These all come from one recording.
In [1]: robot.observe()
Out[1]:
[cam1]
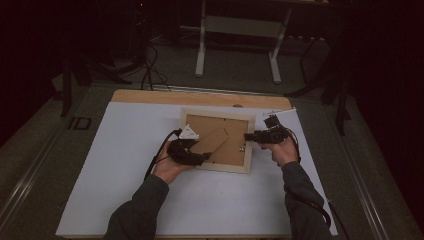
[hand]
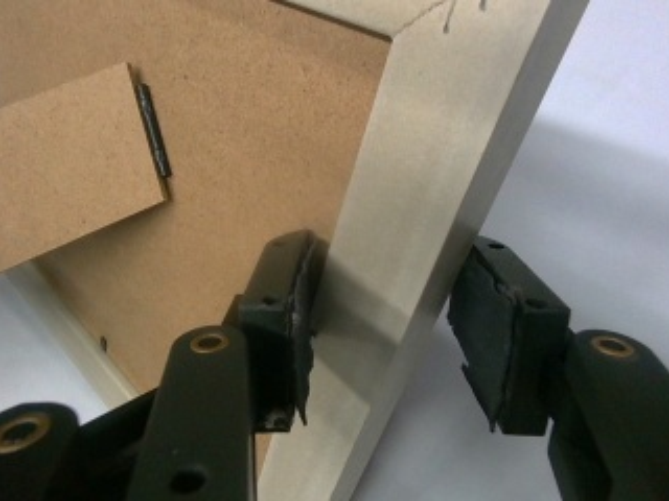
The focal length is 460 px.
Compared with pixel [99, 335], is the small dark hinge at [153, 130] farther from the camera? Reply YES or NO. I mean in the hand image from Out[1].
NO.
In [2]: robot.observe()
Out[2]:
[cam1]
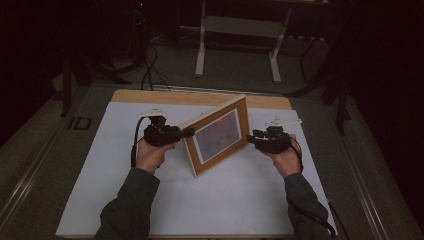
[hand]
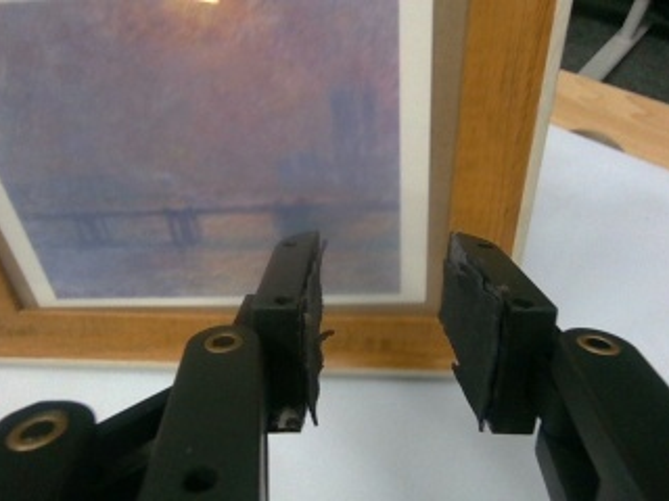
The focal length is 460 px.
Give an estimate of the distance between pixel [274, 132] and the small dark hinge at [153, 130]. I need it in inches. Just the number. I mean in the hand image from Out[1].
2.7
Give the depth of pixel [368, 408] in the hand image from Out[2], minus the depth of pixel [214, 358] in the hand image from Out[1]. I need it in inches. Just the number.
5.3
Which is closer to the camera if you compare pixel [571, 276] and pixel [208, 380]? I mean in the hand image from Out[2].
pixel [208, 380]
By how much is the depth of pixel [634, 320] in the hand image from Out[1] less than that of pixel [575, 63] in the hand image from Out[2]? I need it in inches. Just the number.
47.4
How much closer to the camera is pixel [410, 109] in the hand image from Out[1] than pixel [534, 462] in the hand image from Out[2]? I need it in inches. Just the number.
4.1
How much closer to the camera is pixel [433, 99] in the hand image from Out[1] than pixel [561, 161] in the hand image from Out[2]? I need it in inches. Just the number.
8.1
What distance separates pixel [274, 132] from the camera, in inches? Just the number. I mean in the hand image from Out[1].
4.5
